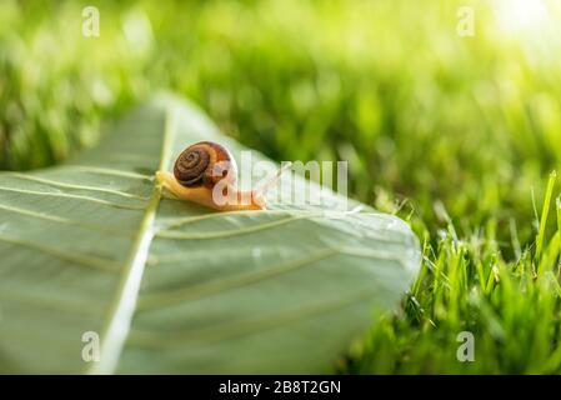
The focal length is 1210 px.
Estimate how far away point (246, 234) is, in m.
0.267
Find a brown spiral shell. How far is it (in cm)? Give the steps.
Pixel: (204, 165)
Opposite edges: (174, 168), (235, 161)
Span in the image = √((235 − 174)² + (168 − 161)²) = 61 px
True span ≈ 1.5 cm
Distance from the camera = focal length × true span ÷ span in the image = 1210 × 1.5 ÷ 61 = 29.8 cm
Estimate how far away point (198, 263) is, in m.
0.255
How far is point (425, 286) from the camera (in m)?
0.281
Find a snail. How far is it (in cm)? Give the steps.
Pixel: (213, 179)
Opposite edges: (158, 171), (264, 195)
Span in the image = √((264 − 158)² + (195 − 171)²) = 109 px
True span ≈ 2.6 cm
Distance from the camera = focal length × true span ÷ span in the image = 1210 × 2.6 ÷ 109 = 28.9 cm
